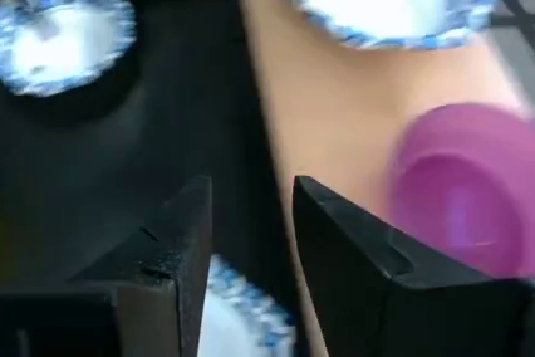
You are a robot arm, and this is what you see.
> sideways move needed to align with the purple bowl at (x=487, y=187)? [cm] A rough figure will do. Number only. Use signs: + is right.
15
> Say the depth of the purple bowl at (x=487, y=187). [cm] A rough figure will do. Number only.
25
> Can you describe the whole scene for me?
Two black gripper jaws reach in from the bottom of a blurry view. Beyond them, a dark surface lies on the left and a tan one on the right. White dishes with blue patterned rims are spread around, and a purple bowl sits on the right.
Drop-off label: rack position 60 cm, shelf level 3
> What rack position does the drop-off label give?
The label gives a rack position of 60 cm.
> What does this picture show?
It shows a close, blurry view past two dark gripper jaws toward a purple bowl and some white dishes with blue patterned rims.
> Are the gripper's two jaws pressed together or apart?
The two jaws are apart, with a clear gap between them.
